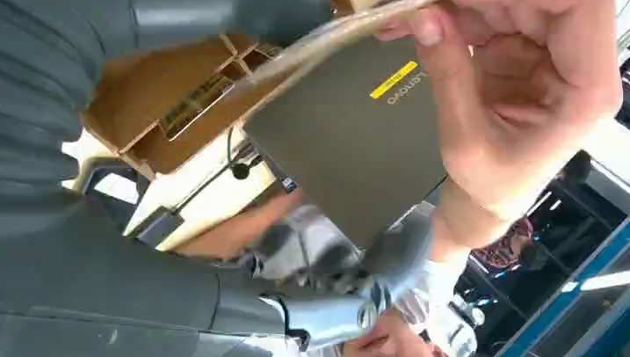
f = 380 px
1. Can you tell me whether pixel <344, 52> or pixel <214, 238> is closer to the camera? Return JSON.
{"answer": "pixel <344, 52>"}
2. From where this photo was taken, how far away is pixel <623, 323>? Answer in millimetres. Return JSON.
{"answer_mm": 3054}
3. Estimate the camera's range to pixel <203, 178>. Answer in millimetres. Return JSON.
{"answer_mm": 554}
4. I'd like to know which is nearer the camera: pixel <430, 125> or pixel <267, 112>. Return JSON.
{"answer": "pixel <430, 125>"}
